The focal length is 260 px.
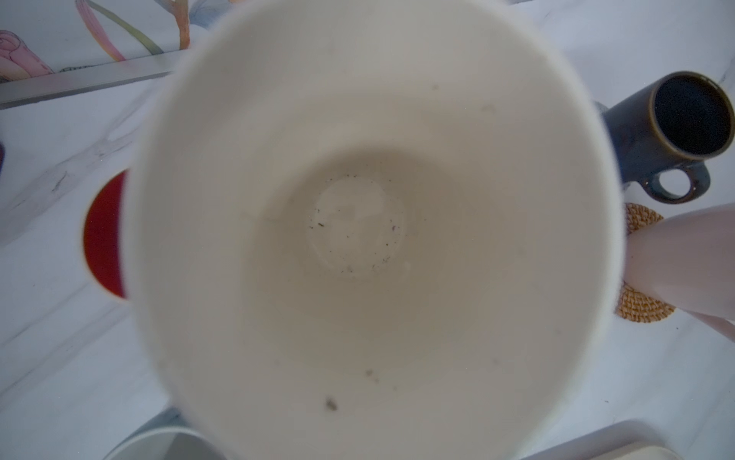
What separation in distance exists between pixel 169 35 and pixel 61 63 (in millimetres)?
117

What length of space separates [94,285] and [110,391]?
87mm

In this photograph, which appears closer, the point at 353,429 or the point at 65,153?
the point at 353,429

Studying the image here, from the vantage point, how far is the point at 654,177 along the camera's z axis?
8.34 inches

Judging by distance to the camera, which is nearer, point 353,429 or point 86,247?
point 353,429

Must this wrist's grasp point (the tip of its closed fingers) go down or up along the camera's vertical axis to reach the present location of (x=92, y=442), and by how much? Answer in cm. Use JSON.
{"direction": "down", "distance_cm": 11.8}

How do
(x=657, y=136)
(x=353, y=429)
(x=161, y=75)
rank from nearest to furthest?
1. (x=353, y=429)
2. (x=657, y=136)
3. (x=161, y=75)

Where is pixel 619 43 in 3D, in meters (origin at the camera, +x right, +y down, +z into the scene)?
(0.293, -0.192, 0.294)

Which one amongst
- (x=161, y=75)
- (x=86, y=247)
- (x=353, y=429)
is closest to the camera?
(x=353, y=429)

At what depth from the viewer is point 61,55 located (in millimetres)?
267

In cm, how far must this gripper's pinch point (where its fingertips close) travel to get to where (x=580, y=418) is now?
26.6

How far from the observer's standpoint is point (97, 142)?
25.1cm

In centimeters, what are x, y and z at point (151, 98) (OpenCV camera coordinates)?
(-21.4, -11.7, 25.9)

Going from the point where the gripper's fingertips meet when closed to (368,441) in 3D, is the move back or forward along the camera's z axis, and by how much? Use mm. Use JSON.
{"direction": "back", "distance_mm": 33}

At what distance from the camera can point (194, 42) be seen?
11.38 inches

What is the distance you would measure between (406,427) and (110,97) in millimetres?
367

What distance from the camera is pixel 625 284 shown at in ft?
0.820

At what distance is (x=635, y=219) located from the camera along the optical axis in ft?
0.852

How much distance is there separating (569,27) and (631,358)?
1.095 ft

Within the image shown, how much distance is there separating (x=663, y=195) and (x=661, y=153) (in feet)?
0.166

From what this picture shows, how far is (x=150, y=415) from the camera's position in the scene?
21.8 centimetres

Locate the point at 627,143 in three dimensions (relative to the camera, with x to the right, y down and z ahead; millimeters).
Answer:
(207, -59, 202)

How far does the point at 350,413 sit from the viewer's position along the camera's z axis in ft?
0.219

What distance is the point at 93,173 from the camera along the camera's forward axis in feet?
0.808

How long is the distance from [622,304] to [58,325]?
516mm

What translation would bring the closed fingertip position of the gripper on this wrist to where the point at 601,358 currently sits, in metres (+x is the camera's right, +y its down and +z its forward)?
(0.223, 0.068, 0.147)
